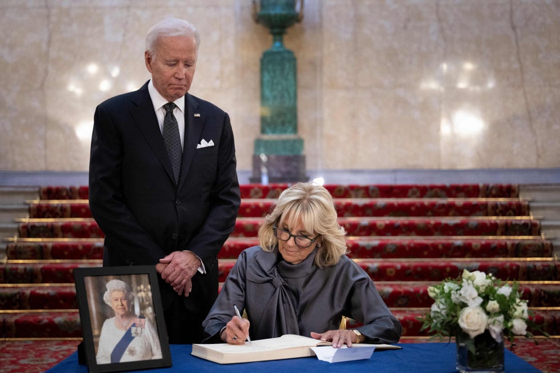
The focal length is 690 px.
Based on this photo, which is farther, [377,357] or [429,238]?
[429,238]

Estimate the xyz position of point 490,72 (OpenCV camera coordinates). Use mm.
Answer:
(2677, -1446, 8734)

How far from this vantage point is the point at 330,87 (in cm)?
888

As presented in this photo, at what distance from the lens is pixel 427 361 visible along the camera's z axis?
2.18 metres

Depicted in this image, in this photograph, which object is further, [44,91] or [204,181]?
[44,91]

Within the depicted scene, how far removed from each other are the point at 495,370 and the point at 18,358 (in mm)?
3754

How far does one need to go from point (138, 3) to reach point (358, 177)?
360 centimetres

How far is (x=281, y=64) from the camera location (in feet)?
28.0

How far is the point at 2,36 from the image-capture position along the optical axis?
338 inches

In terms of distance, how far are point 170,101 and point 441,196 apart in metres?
5.12

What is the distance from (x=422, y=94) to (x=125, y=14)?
12.9 ft

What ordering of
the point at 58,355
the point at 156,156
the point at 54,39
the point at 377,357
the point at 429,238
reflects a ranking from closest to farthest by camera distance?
the point at 377,357 → the point at 156,156 → the point at 58,355 → the point at 429,238 → the point at 54,39

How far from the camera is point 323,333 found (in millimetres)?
2510

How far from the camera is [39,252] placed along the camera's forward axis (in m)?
6.31

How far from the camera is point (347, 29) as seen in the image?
8.83 meters

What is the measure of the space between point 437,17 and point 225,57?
2751 millimetres

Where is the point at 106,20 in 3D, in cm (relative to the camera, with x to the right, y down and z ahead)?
(-220, -211, 871)

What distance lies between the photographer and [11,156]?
8.72 metres

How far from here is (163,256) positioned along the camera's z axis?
2625mm

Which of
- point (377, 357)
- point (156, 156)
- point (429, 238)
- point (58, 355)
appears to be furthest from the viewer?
point (429, 238)

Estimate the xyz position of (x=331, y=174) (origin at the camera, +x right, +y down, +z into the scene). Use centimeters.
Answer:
(66, -16, 891)

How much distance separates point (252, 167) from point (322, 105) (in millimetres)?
1210

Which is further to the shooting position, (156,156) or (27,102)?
(27,102)
